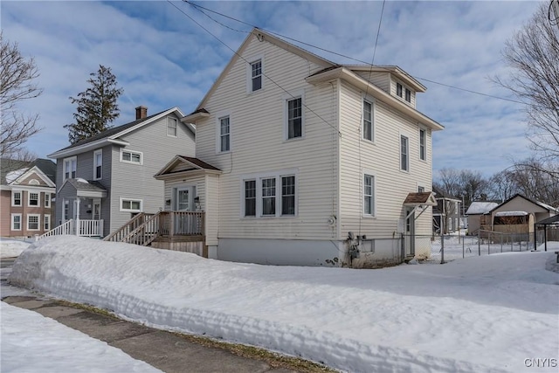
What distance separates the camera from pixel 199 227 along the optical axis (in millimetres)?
17250

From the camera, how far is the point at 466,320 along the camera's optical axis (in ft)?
19.9

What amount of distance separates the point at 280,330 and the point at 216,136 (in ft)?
42.9

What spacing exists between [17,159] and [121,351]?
40.4m

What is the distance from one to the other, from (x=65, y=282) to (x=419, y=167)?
621 inches

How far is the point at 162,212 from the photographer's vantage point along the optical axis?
53.8 ft

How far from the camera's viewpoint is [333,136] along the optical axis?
14.1 metres

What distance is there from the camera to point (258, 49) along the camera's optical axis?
1689 centimetres

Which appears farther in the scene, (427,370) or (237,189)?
(237,189)

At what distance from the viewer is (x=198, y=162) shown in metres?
18.1

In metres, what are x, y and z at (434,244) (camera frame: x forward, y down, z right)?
(32.16, 4.54, 12.21)

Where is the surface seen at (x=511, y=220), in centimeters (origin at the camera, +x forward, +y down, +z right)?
(3734, 312, 2121)

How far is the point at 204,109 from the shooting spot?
61.9 ft

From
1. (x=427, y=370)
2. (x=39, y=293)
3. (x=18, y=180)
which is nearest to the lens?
(x=427, y=370)

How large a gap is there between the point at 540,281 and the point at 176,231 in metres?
12.4

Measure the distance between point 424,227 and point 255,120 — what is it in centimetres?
988

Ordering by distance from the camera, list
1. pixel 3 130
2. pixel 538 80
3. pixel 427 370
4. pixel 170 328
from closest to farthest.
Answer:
pixel 427 370
pixel 170 328
pixel 538 80
pixel 3 130

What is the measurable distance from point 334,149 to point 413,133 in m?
6.97

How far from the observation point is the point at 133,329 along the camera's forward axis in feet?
24.5

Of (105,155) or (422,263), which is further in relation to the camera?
(105,155)

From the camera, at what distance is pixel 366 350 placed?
5410 millimetres

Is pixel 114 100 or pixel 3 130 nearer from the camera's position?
pixel 3 130

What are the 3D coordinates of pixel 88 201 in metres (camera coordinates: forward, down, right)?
(26.42, 0.96, -12.35)
